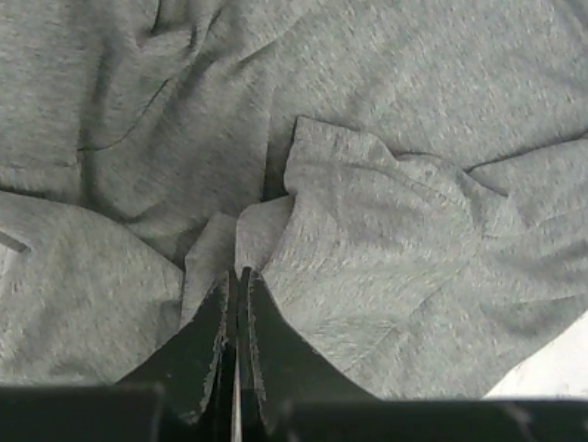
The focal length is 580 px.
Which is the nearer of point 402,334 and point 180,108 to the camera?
point 180,108

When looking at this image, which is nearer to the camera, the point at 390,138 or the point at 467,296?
the point at 390,138

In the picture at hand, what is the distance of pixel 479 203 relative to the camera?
327 millimetres

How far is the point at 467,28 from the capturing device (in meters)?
0.316

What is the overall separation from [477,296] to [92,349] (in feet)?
0.735

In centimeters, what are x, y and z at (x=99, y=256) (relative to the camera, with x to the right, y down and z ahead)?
(-8.3, 1.5, 24.2)

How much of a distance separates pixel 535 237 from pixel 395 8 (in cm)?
16.7

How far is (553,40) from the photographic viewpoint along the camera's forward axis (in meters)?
0.344

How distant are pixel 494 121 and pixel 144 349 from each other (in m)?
0.230

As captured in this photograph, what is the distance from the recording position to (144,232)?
258mm

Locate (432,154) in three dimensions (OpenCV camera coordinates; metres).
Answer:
(0.076, -0.037, 0.328)

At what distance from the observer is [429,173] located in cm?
32.3

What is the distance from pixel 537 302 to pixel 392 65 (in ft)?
0.605

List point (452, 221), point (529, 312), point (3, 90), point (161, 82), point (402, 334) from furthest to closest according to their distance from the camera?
point (529, 312) → point (402, 334) → point (452, 221) → point (161, 82) → point (3, 90)

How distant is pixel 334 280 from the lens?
261 mm

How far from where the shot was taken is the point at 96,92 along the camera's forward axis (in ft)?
0.769

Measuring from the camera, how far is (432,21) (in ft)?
1.001

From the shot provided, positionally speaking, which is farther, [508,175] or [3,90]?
[508,175]

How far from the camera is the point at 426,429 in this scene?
0.033 meters

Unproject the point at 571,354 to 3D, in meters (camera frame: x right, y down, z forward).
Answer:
(0.194, 0.093, 0.424)

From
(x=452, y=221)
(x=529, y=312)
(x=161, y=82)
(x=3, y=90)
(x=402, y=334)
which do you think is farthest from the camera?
(x=529, y=312)

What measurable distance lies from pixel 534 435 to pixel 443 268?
0.962 feet

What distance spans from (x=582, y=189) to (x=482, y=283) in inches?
3.41
